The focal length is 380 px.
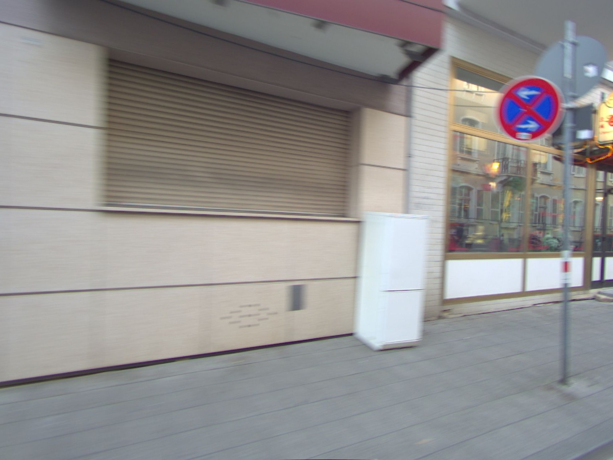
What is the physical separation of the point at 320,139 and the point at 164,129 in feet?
5.82

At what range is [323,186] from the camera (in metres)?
4.74

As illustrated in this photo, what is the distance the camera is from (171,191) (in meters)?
3.92

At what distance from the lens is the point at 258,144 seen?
4.31m

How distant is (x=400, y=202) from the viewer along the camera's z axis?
16.2 feet

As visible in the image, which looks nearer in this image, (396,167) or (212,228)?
(212,228)

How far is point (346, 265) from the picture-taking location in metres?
4.61

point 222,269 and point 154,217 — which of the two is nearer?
point 154,217

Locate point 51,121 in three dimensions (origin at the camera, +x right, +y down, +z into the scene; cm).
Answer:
(-206, -85, 319)

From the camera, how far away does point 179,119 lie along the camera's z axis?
3927mm

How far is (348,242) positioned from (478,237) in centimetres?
309

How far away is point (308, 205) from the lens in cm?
464

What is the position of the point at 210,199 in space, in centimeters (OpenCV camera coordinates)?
(-102, -31, 410)

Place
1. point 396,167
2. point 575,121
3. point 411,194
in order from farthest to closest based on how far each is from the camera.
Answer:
point 411,194, point 396,167, point 575,121

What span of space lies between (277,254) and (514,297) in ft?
15.3

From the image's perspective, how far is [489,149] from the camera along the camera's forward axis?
6497mm

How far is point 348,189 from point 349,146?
0.54 meters

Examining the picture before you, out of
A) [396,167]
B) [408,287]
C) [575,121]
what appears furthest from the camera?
[396,167]

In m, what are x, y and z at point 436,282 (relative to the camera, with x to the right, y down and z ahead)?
(1.95, 0.76, 5.51)

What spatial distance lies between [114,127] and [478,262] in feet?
17.5

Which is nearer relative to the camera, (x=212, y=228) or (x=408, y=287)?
(x=212, y=228)

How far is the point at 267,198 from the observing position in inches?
172

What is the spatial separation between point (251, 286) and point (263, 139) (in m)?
1.60
